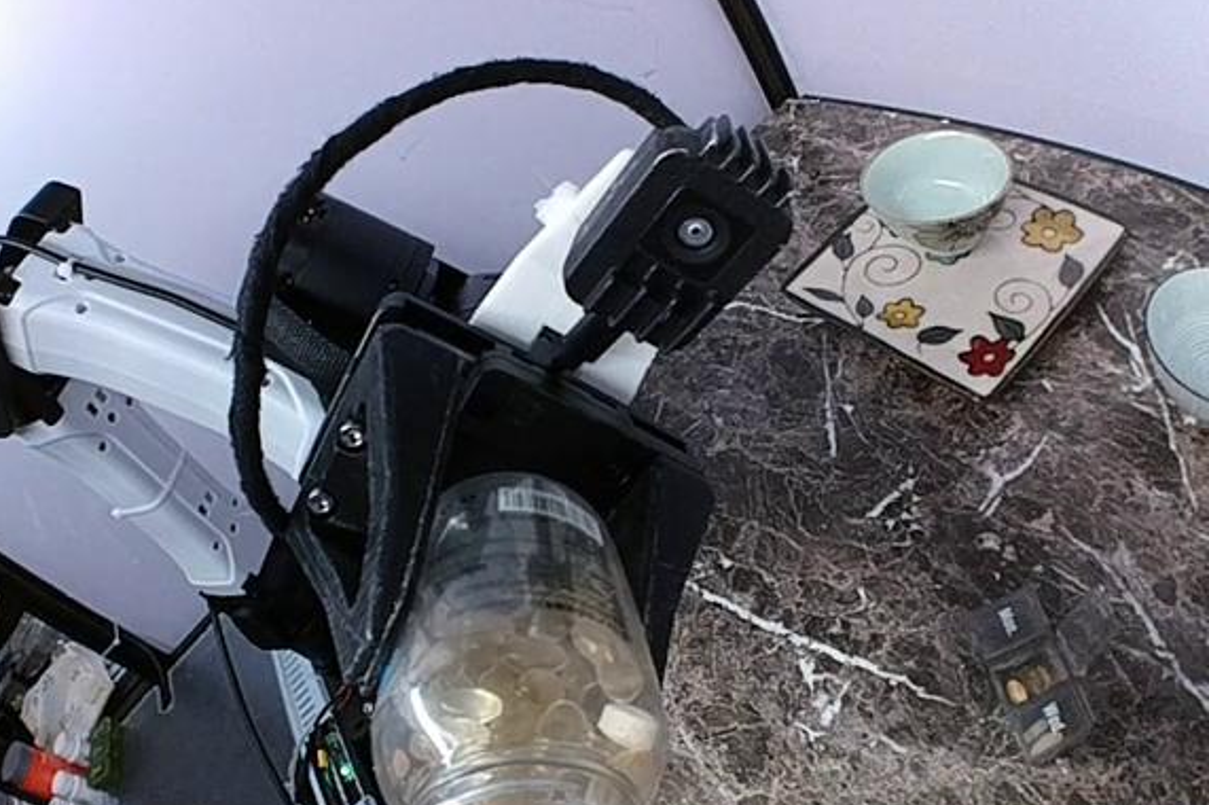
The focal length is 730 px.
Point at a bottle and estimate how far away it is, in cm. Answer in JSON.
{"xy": [519, 740], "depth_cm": 9.5}
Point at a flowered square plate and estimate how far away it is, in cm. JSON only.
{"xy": [966, 316], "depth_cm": 42.8}
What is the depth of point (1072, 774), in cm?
26.1
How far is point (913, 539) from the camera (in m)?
0.384
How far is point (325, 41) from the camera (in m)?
0.548
